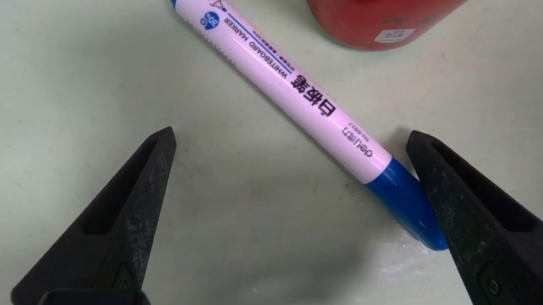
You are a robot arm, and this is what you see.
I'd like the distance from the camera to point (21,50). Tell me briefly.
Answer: The camera is separated from point (21,50) by 131 mm.
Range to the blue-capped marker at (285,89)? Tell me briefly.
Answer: Measured from the camera, the blue-capped marker at (285,89) is 116 mm away.
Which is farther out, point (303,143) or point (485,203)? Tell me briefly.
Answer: Between point (303,143) and point (485,203), the object deeper in the scene is point (303,143).
